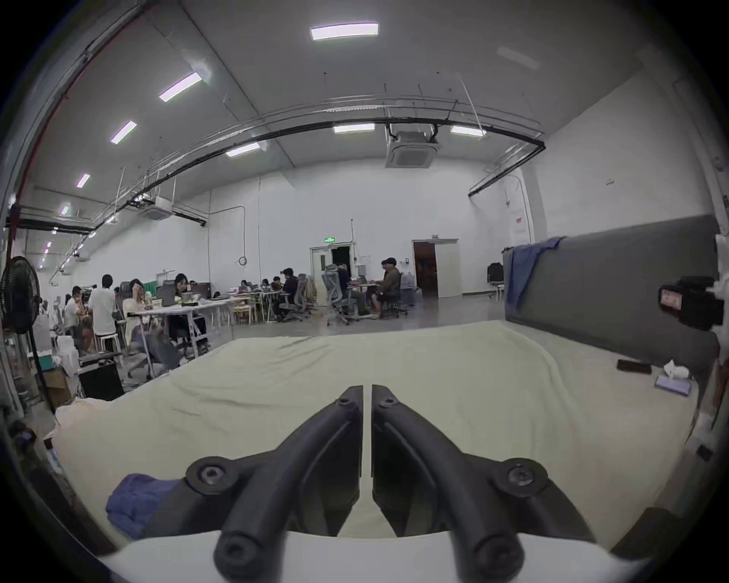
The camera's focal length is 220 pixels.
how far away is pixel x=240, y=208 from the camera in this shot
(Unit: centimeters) About 725.8 cm
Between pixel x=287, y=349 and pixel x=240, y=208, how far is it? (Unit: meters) About 8.408 m
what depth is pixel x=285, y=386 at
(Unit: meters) About 0.702 m
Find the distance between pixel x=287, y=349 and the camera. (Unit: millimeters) About 1147 mm
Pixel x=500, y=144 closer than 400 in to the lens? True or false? True
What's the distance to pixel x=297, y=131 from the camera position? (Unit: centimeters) About 318.3 cm
